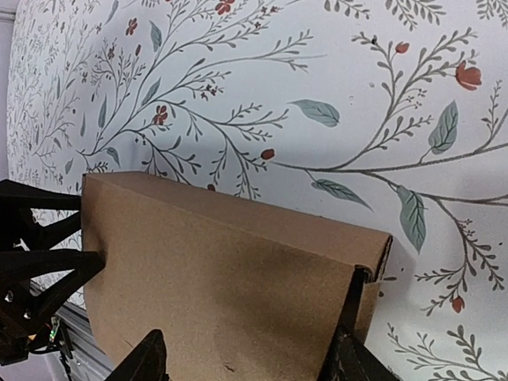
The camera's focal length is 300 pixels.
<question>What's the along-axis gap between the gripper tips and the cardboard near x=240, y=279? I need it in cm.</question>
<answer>2.1</answer>
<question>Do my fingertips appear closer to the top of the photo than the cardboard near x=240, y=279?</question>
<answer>no</answer>
